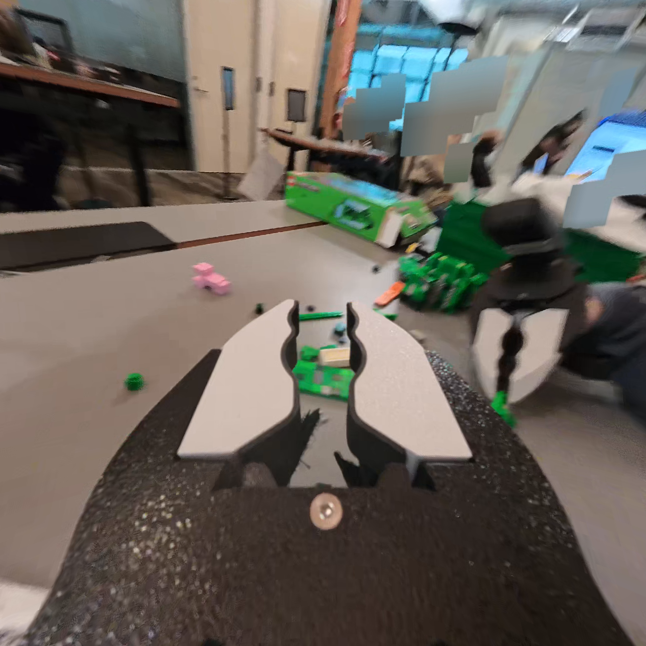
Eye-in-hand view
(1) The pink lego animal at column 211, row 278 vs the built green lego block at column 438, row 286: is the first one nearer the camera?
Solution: yes
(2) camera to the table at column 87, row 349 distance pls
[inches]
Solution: about 8.7 in
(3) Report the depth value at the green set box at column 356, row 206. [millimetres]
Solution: about 571 mm
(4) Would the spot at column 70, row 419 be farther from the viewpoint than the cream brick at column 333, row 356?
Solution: no
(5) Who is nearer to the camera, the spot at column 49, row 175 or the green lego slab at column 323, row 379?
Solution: the green lego slab at column 323, row 379
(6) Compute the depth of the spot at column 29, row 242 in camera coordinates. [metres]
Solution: about 0.324 m
